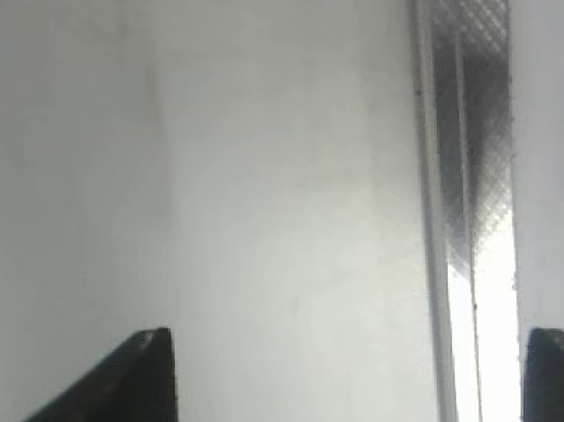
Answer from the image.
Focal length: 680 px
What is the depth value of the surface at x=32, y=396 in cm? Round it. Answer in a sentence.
It's about 17 centimeters away.
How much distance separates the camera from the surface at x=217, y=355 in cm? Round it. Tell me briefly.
Somewhere near 16 centimeters.
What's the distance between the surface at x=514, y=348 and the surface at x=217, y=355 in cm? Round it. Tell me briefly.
About 7 centimeters, straight-line.
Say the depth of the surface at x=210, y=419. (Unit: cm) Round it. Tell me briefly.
Close to 17 centimeters.
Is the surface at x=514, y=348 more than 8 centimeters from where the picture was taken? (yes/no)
yes
